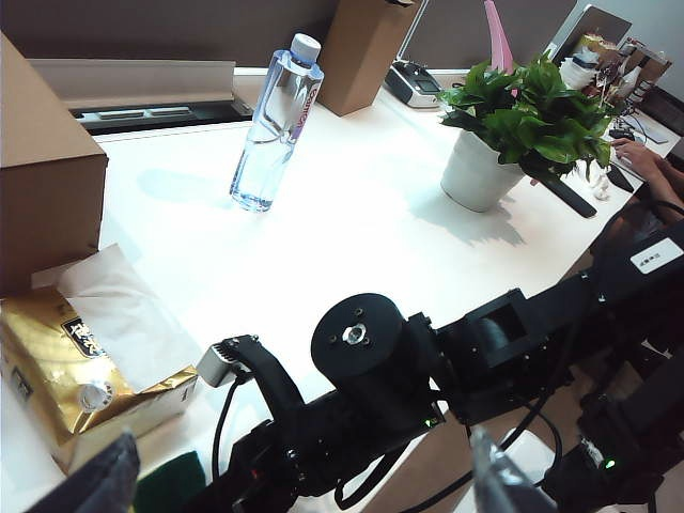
How far do you reckon the box located at (44, 170) is from the bottle located at (271, 123) (mm)? -> Roughly 298 millimeters
Tell me how far into the scene the potted plant located at (513, 127) sits, measured from the camera. [mm] -> Roughly 781 millimeters
distance camera the bottle located at (271, 123)
[mm] -> Roughly 586 millimeters
Range to point (576, 27) (mm)? -> Roughly 2382 millimeters
Which one is farther, camera-wise: point (212, 55) or point (294, 307)? -> Point (212, 55)
200 millimeters — is the box located at (44, 170) closer than that to the camera? Write 1 for yes and 0 for no. -> 0
Find the distance between the tissue pack located at (75, 364) and the camera. [mm] -> Roughly 352 millimeters
Roughly how far is point (212, 55) from the tissue pack located at (75, 364) in the actual scene (mm)? -> Roughly 664 millimeters
